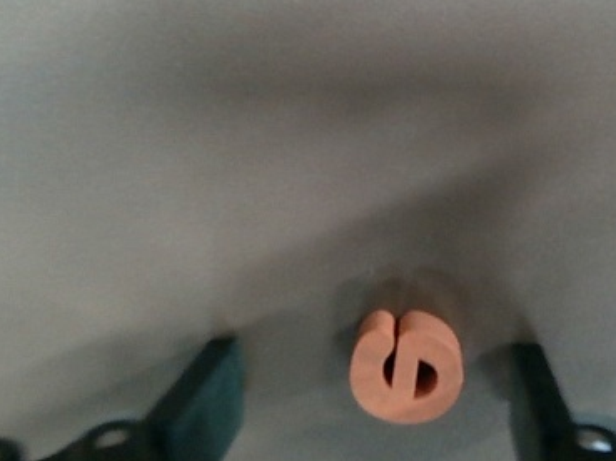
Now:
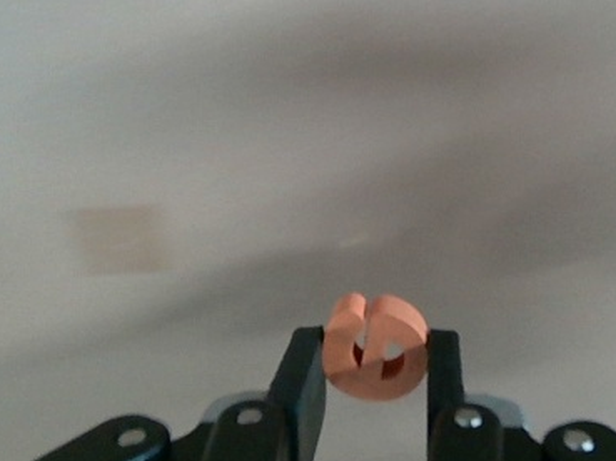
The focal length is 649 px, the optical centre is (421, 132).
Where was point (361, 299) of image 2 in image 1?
moved
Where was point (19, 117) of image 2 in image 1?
out of view
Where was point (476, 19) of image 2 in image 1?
out of view
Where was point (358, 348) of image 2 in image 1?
moved
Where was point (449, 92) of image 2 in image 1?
out of view
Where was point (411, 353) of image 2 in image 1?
moved
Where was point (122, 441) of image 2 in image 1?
on the gripper
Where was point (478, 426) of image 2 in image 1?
on the gripper
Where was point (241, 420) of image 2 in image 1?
on the gripper
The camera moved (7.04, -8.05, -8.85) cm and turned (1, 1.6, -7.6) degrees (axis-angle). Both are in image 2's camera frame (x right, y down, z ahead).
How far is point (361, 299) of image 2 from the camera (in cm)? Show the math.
Match in image 1: it moved, so can't triangulate
Depth ≈ 15.4 cm
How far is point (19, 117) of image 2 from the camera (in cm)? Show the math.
Match in image 1: out of view, so can't triangulate
Depth ≈ 20.0 cm
